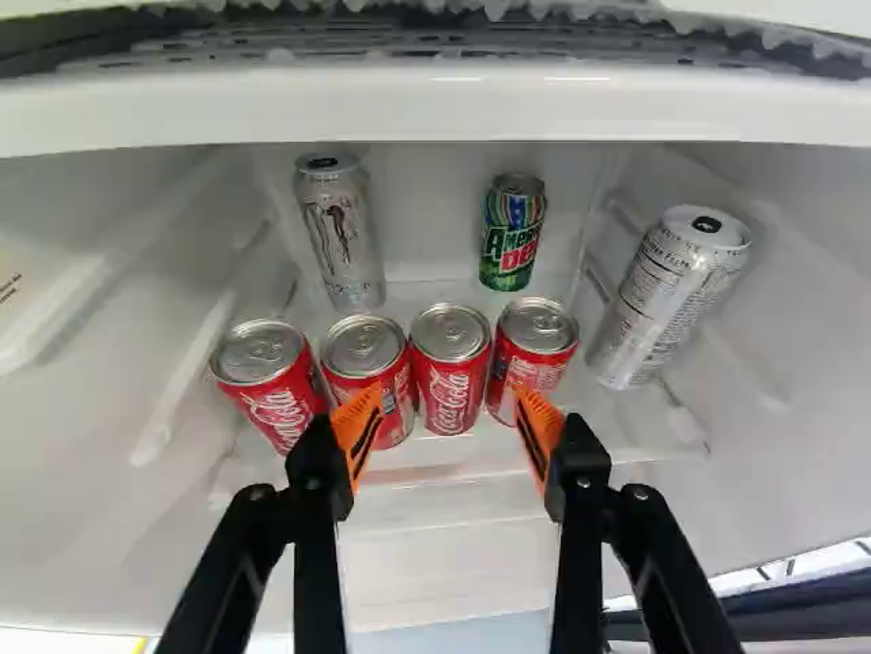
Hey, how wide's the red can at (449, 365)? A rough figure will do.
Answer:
~5 cm
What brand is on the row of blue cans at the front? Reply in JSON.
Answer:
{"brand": "Coca-Cola", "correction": "the cans in the front row are red, not blue"}
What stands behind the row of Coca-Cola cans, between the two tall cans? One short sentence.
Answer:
A small, mostly green can with colourful stripes stands there.
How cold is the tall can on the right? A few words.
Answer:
Can't tell from a photo.
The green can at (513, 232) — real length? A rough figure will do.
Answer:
~13 cm
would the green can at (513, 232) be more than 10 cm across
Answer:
nope
